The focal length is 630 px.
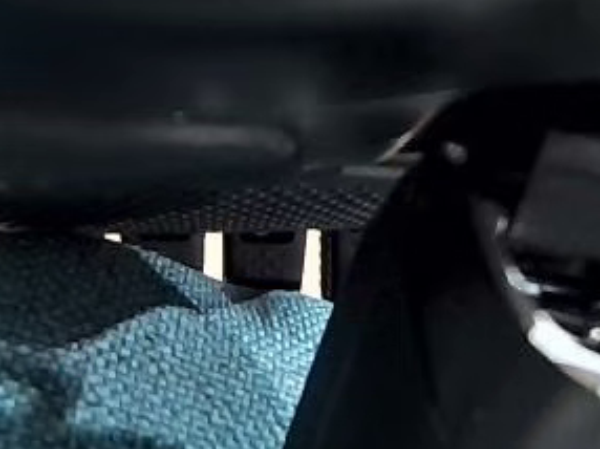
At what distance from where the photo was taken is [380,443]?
6.2 centimetres

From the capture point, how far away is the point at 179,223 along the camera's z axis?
8.1 centimetres

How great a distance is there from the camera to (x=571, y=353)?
0.055m

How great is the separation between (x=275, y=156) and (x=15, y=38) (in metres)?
0.027

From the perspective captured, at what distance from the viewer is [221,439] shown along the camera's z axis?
75mm

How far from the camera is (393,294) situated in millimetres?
64

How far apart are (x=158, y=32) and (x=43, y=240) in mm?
37

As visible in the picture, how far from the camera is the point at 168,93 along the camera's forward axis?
0.191ft

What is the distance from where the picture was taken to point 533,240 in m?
0.067

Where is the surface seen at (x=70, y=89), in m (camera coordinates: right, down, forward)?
(-0.021, -0.012, 0.057)

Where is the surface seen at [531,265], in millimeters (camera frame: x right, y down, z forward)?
(23, 4, 68)

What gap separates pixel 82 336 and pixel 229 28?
41mm

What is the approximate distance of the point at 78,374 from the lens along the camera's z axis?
0.071 m

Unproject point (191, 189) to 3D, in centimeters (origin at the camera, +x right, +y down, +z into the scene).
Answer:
(-1.3, -0.4, 7.3)

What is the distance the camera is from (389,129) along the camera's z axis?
0.218 feet

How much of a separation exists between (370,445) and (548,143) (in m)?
0.033

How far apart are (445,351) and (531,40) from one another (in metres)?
0.027

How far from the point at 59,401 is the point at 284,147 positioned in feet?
0.125
